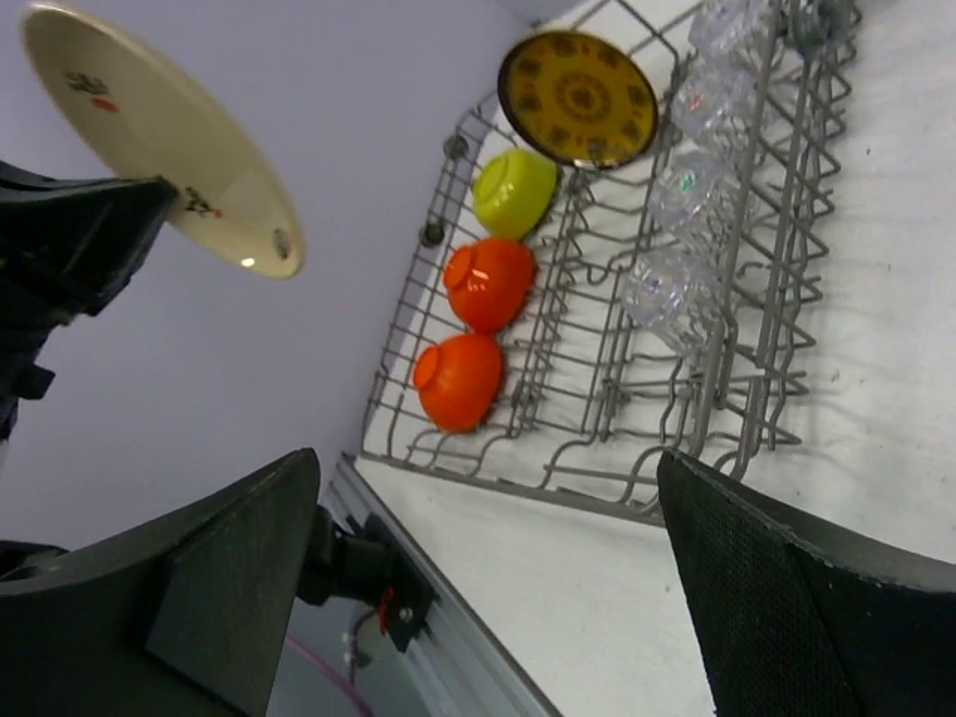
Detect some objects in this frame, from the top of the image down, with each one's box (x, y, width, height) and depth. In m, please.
metal dish rack: [361, 0, 495, 524], 0.475 m
yellow patterned plate: [497, 31, 162, 138], 0.523 m
clear glass: [671, 63, 86, 103], 0.360 m
clear glass: [648, 151, 93, 115], 0.344 m
orange bowl: [444, 238, 91, 97], 0.593 m
clear glass: [620, 245, 100, 119], 0.334 m
orange bowl: [412, 333, 91, 99], 0.576 m

